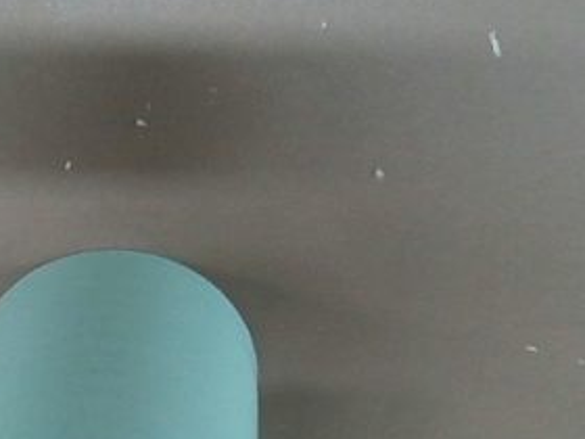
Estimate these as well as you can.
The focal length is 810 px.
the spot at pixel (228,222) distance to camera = 20.1 cm
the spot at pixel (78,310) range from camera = 17.6 cm
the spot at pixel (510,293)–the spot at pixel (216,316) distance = 7.8 cm
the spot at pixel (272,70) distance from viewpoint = 19.2 cm
